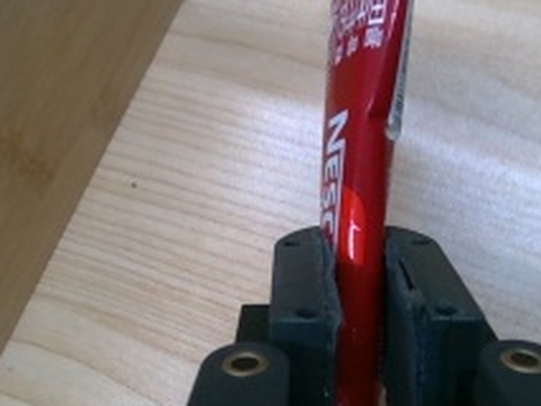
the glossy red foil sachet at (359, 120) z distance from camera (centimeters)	8.4
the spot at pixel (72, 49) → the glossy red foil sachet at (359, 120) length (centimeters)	9.0
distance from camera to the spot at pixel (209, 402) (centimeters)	6.2
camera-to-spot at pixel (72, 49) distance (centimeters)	14.3
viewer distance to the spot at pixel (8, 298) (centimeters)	14.6
